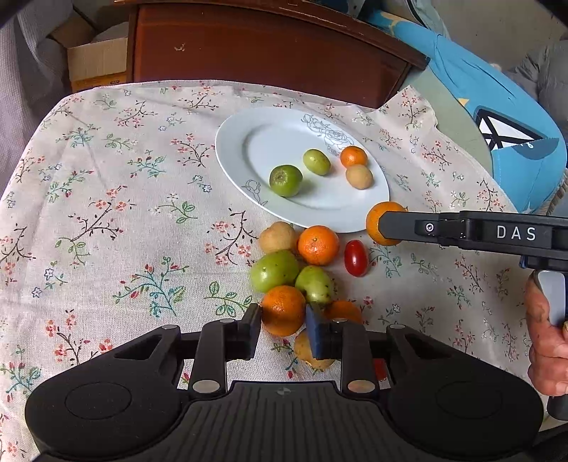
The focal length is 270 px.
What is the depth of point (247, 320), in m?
0.12
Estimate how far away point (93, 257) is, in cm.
15.9
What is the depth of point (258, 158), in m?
0.27
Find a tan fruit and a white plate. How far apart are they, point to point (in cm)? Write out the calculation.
Tan fruit: pixel (279, 236), depth ≈ 19.8 cm
White plate: pixel (257, 140), depth ≈ 28.2 cm
Difference in the image plane ≈ 11.6 cm
Depth difference = 28.2 − 19.8 = 8.4 cm
Total distance = √(difference in the image plane² + depth difference²) = √(11.6² + 8.4²) = 14.3 cm
